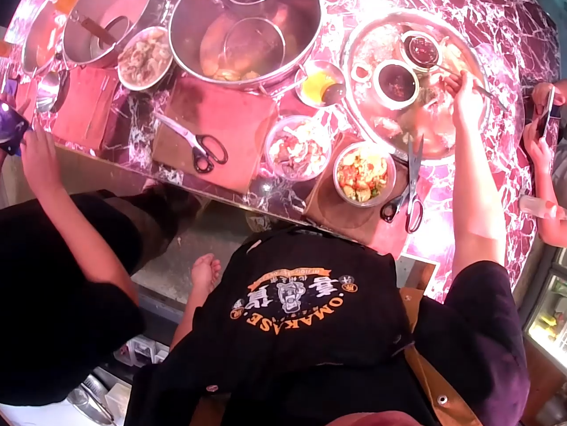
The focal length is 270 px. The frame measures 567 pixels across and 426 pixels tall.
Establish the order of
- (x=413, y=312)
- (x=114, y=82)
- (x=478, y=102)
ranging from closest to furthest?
1. (x=413, y=312)
2. (x=478, y=102)
3. (x=114, y=82)

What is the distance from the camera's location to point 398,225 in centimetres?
63.7

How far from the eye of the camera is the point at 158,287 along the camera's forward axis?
1.585m

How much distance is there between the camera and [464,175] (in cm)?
40.0

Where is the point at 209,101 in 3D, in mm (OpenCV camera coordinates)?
(-181, -264, 597)

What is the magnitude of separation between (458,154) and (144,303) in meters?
1.757

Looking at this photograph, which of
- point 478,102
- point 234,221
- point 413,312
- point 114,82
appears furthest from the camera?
point 234,221

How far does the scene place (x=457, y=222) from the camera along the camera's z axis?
0.398 meters

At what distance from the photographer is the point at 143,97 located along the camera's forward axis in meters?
0.626

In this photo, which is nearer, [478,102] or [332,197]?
[478,102]

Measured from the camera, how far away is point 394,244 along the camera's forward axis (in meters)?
0.643

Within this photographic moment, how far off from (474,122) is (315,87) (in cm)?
36.2

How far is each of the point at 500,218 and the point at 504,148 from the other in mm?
425

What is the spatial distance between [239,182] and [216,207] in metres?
0.899

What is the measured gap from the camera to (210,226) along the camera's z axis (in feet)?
4.999

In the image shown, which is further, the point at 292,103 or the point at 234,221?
the point at 234,221

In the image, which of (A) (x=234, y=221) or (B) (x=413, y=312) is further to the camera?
(A) (x=234, y=221)

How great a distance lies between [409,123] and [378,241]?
315mm

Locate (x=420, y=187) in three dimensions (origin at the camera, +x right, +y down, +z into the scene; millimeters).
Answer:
(342, -63, 612)

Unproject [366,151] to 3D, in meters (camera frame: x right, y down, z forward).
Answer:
(0.179, -0.133, 0.555)

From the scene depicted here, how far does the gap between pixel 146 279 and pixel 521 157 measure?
2025 mm

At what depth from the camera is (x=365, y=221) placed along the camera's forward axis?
644mm

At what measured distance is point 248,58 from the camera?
677mm
